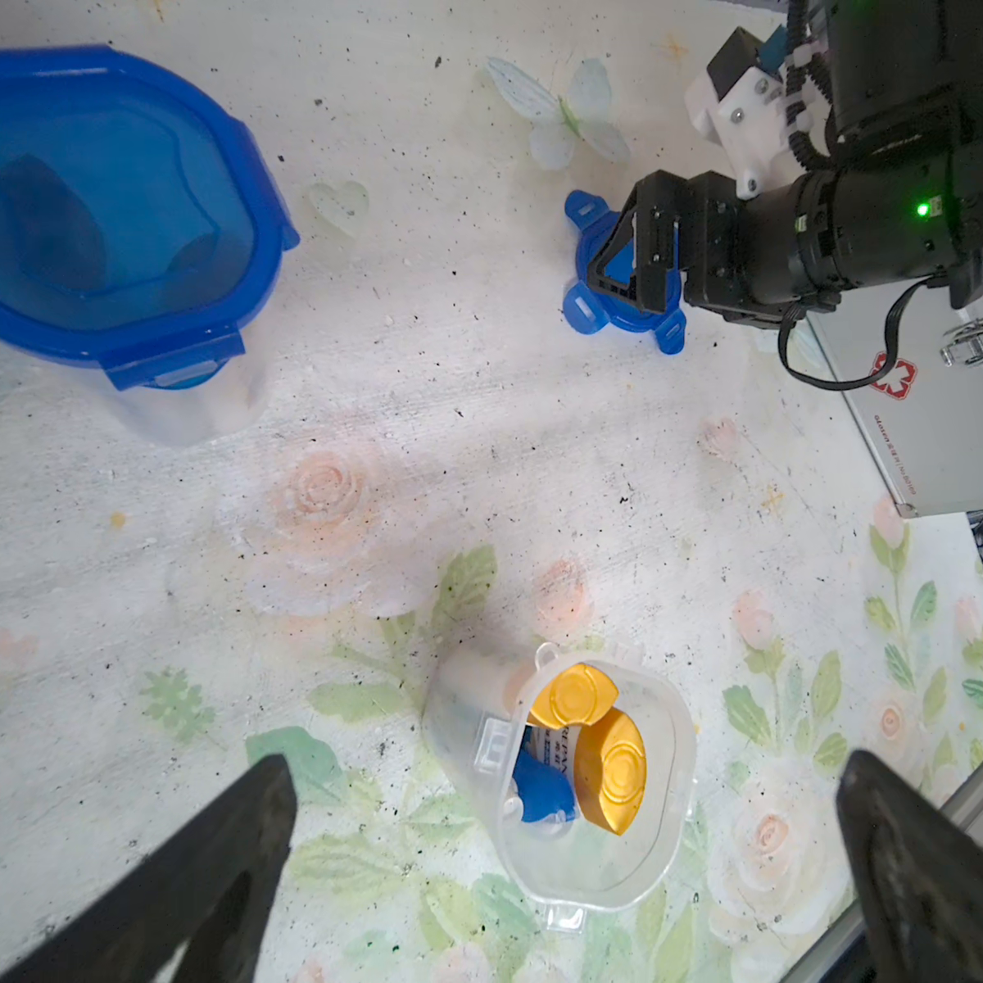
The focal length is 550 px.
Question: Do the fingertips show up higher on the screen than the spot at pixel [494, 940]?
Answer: yes

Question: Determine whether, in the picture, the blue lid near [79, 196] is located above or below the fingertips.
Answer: above

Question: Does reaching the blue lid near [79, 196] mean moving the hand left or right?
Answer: left

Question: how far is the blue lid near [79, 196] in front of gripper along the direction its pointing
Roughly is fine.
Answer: 0.10 metres

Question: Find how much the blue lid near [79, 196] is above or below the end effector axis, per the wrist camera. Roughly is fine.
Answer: 0.08 metres up

